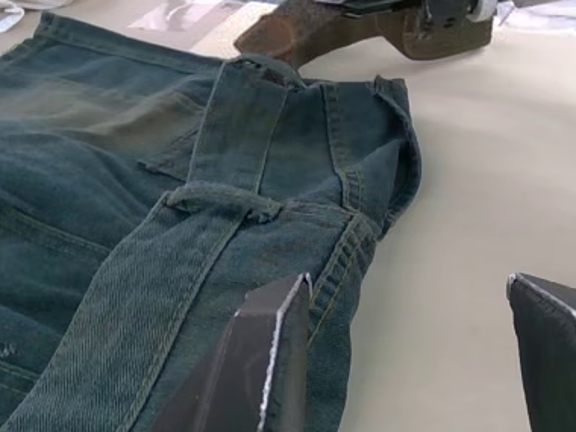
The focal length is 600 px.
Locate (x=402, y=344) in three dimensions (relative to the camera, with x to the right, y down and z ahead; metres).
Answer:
(0.050, 0.057, 0.256)

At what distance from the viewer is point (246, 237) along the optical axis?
0.872 ft

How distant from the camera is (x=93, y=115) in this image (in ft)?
1.391

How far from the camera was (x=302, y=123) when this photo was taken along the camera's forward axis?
1.286 feet

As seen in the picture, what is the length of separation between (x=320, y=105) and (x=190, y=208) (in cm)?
15.1

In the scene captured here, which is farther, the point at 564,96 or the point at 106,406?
the point at 564,96

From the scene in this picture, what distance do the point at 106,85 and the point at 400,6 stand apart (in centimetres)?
23.0

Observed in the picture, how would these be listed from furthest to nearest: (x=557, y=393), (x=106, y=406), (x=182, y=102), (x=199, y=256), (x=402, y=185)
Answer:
1. (x=182, y=102)
2. (x=402, y=185)
3. (x=199, y=256)
4. (x=106, y=406)
5. (x=557, y=393)

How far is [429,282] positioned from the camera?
290 millimetres

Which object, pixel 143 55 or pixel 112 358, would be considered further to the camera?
pixel 143 55

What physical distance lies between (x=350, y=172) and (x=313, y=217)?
55 millimetres

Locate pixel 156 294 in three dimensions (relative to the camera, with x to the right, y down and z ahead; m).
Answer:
(-0.051, 0.031, 0.240)

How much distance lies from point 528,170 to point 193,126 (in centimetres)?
22.1

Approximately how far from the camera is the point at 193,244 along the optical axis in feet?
0.860

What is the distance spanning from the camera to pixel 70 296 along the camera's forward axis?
0.269 metres

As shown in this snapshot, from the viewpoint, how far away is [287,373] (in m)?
0.071

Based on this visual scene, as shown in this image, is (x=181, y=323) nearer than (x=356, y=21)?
Yes

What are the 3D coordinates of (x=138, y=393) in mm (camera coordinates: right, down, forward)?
(-50, 60, 206)

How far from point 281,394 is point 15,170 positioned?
0.962ft

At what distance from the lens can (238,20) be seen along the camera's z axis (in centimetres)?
64.5

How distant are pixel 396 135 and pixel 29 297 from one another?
229 mm

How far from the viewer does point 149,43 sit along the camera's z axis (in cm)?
54.0

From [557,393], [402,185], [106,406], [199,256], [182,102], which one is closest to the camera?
[557,393]
